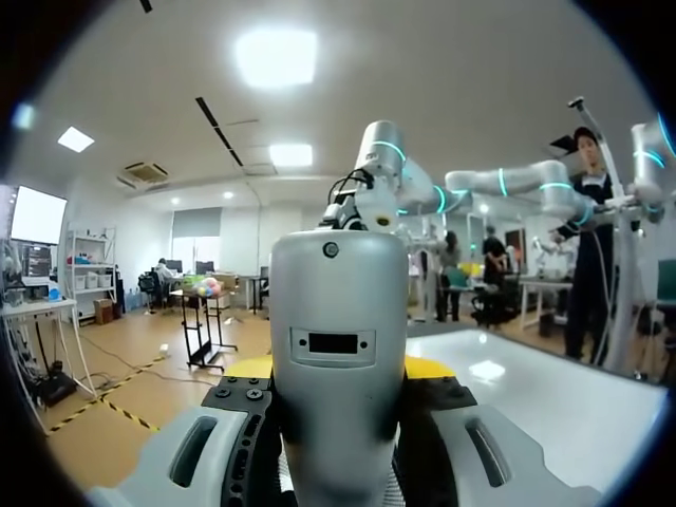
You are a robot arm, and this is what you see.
Of the two, the spot at x=435, y=296 and the spot at x=220, y=164, which is closest to the camera?
=> The spot at x=435, y=296.
Can you measure the spot at x=435, y=296 to the spot at x=212, y=133, in metres?
=> 3.23 m.
Is it the spot at x=442, y=109 or the spot at x=468, y=150 that's closer to the camera?
=> The spot at x=442, y=109.
